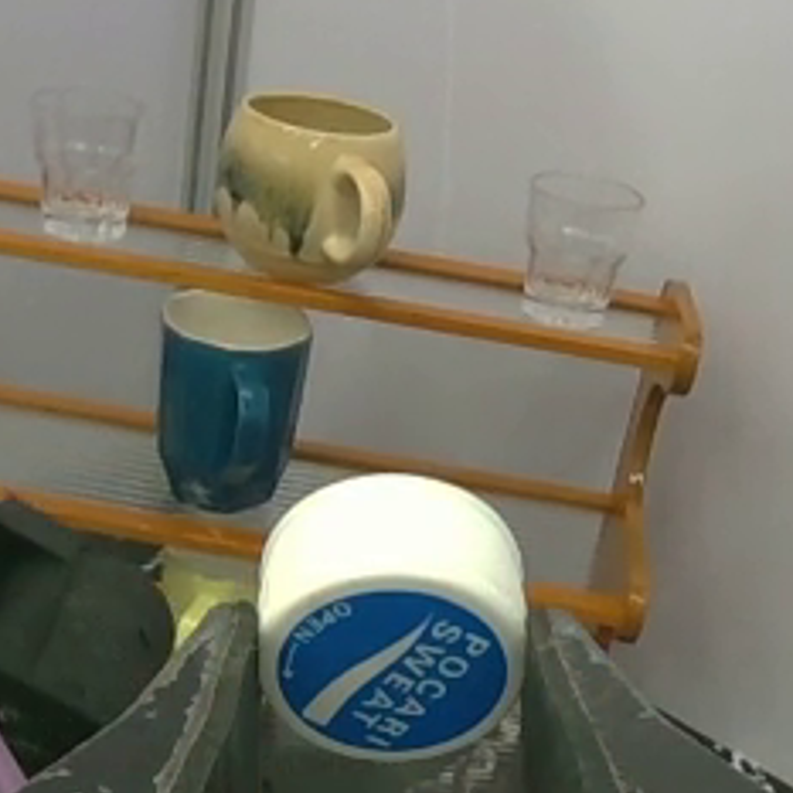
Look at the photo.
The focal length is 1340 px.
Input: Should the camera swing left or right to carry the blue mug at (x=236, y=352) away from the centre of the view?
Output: Right
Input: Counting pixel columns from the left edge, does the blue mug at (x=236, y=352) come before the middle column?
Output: Yes
